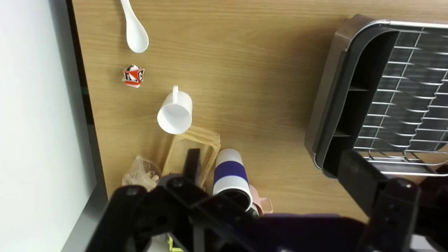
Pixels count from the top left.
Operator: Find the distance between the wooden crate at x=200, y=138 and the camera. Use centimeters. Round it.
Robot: 60cm.
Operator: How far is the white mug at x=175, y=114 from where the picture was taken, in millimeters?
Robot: 547mm.
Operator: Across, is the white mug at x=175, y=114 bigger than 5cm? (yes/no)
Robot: Yes.
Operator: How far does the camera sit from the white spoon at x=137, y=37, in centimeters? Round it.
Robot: 53cm.
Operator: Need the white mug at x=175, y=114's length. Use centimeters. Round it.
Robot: 10cm.
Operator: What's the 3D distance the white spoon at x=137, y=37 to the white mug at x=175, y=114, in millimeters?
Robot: 174mm.
